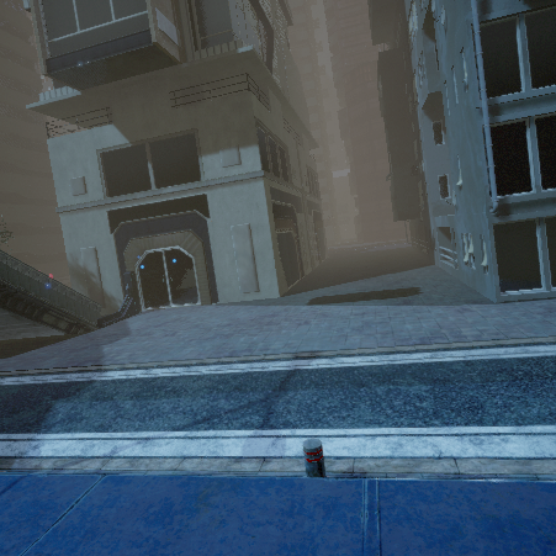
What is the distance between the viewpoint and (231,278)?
795 inches

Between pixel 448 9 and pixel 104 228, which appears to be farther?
pixel 104 228

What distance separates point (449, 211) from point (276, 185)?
9828mm

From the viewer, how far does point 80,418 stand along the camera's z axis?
26.6 ft

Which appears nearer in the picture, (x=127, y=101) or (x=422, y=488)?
(x=422, y=488)

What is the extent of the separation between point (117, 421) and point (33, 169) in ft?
140

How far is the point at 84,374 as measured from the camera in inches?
444

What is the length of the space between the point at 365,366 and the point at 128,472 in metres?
5.10

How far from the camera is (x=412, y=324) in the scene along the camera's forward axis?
11.4 meters

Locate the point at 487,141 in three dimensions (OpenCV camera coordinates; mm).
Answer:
(6247, -4109, 11633)

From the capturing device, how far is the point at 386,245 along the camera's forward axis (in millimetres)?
47940

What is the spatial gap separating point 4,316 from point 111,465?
12.6m

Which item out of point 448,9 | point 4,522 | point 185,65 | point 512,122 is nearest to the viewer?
point 4,522

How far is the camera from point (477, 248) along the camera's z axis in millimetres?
13804

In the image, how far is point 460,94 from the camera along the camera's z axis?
1326 cm

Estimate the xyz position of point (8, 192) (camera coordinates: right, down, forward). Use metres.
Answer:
(-26.52, -8.43, 38.12)

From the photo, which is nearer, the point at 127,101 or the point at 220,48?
the point at 220,48

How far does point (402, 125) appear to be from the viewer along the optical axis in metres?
27.5

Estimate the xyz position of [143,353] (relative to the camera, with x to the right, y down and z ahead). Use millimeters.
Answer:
(-4221, 2325, 12466)

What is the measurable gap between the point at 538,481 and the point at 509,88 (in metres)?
13.5

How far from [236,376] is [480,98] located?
10971 millimetres

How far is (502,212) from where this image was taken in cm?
1213

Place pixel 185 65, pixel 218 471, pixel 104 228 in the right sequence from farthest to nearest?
pixel 104 228 → pixel 185 65 → pixel 218 471
